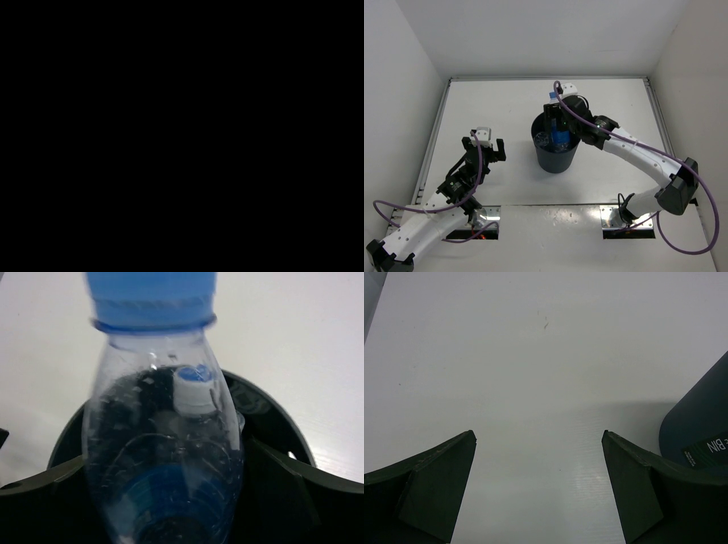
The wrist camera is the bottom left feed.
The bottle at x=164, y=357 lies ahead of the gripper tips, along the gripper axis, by 0.273 m.
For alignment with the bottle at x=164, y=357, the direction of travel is left.
